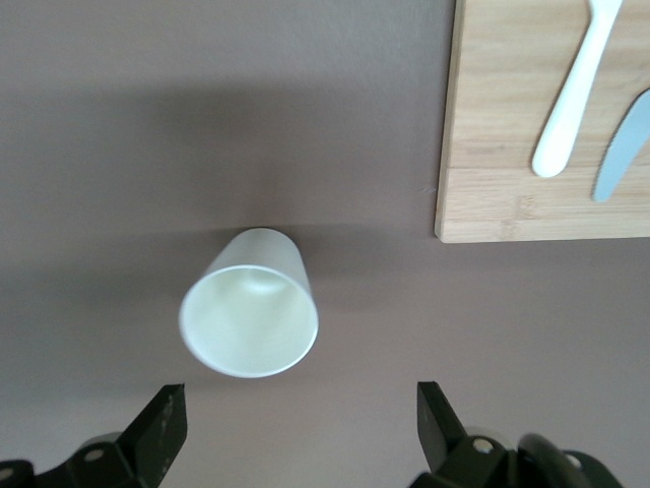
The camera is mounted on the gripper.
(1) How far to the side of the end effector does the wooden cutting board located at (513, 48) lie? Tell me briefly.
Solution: Estimate: 12.2 cm to the right.
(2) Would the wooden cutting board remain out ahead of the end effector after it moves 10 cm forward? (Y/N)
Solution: N
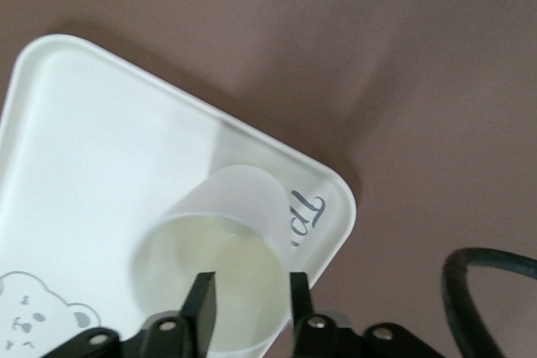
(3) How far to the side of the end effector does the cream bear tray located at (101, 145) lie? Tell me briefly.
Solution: Estimate: 9.8 cm to the left.
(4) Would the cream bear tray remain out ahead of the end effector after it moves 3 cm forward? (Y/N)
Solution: Y
